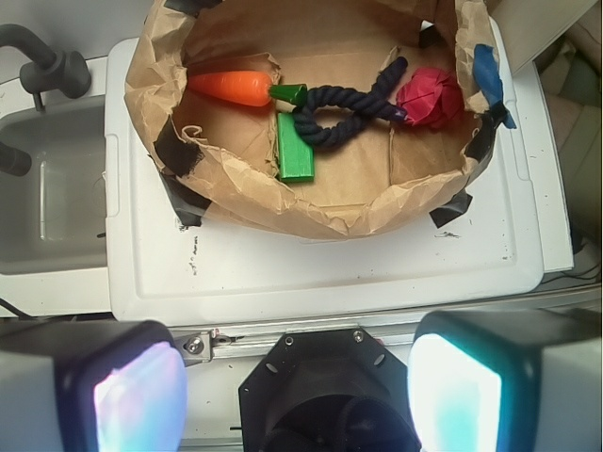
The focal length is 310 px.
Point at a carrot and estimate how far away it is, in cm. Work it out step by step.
Location: (239, 87)
Edges: (229, 72), (229, 101)
Apparent span = 101 - 72 = 29 px
Physical span ≈ 2.5 cm
Distance from the camera = focal length · physical span / apparent span = 310 · 2.5 / 29 = 26.7 cm
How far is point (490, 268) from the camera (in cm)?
28.6
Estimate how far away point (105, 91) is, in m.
0.315
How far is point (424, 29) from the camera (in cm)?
28.2
